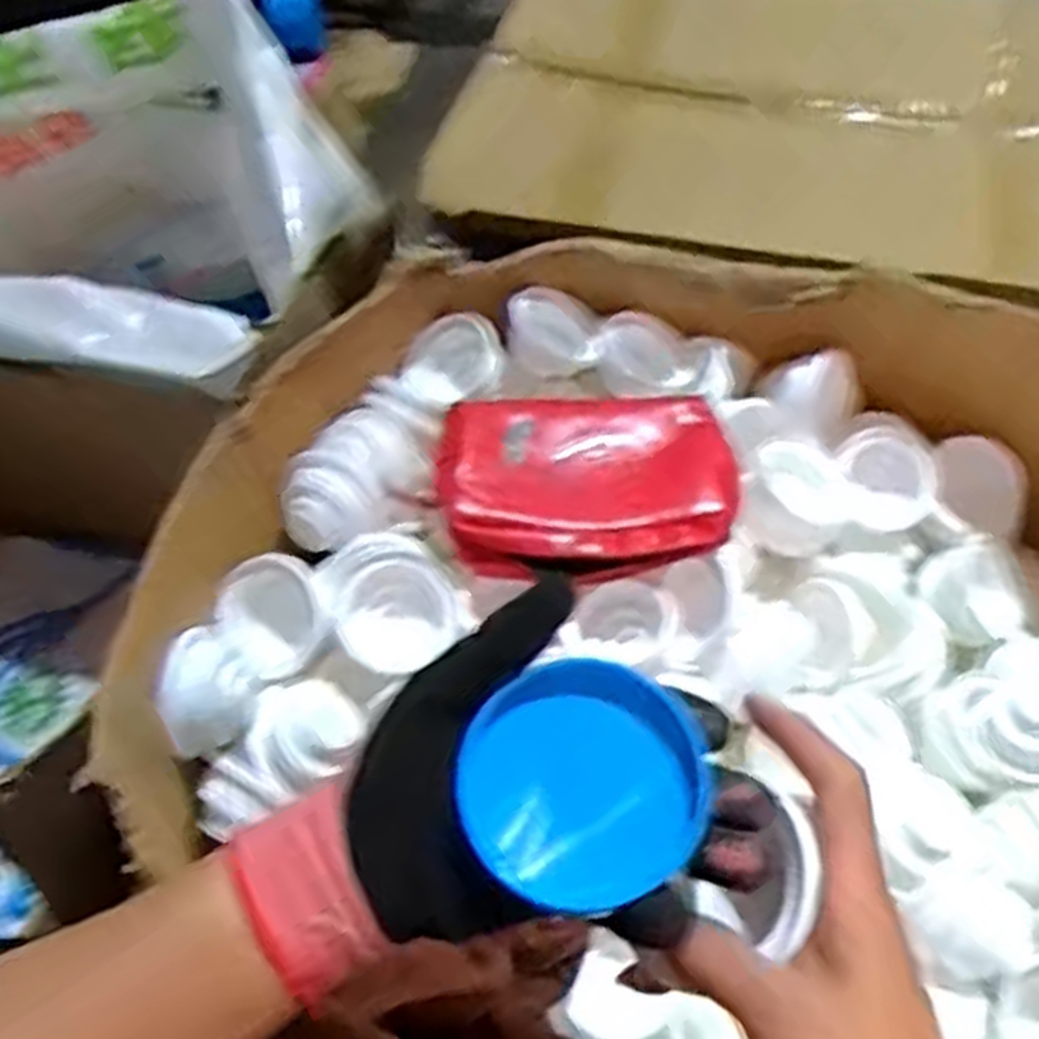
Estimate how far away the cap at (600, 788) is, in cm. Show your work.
Edge pixels: (587, 657), (589, 920)
Physical span: about 8.8 cm
Span in pixels = sqrt((589 - 587)^2 + (920 - 657)^2) = 263 px
Focal length: about 1080 px
Depth = focal length * physical span / span in pixels = 1080 * 8.8 / 263 = 36.1 cm
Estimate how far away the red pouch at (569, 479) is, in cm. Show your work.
Edge pixels: (434, 495), (741, 487)
Physical span: about 19.5 cm
Span in pixels = sqrt((741 - 434)^2 + (495 - 487)^2) = 307 px
Depth = focal length * physical span / span in pixels = 1080 * 19.5 / 307 = 68.6 cm
